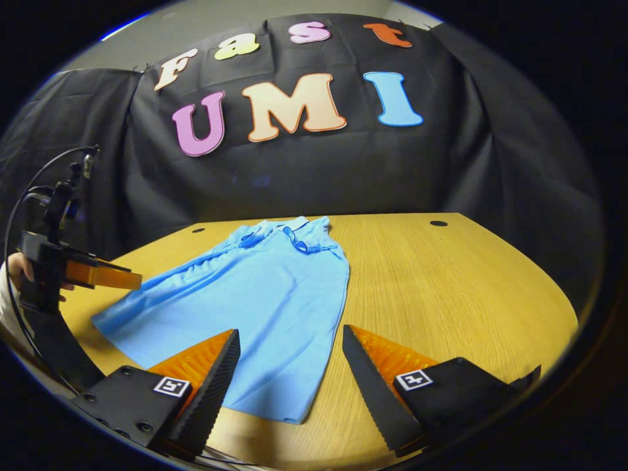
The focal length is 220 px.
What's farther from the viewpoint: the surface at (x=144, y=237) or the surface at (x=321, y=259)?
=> surface at (x=144, y=237)
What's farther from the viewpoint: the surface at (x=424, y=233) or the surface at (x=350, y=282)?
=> surface at (x=424, y=233)
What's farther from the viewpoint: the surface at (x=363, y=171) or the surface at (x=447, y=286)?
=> surface at (x=363, y=171)
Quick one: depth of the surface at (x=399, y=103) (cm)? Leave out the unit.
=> 56.8
